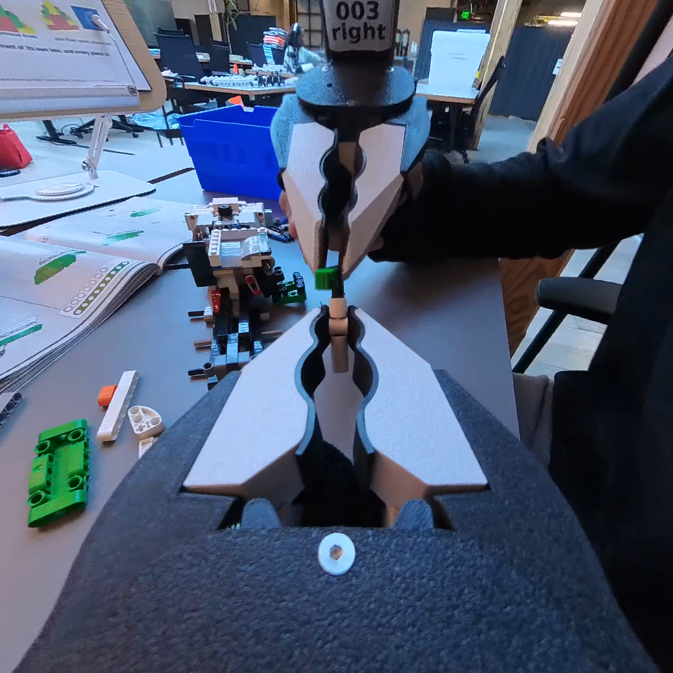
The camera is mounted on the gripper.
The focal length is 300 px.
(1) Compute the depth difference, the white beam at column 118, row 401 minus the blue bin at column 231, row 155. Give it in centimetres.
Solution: -27.9 centimeters
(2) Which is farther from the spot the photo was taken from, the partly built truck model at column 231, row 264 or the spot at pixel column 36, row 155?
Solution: The spot at pixel column 36, row 155
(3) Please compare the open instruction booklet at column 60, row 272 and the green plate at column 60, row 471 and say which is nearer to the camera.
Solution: The green plate
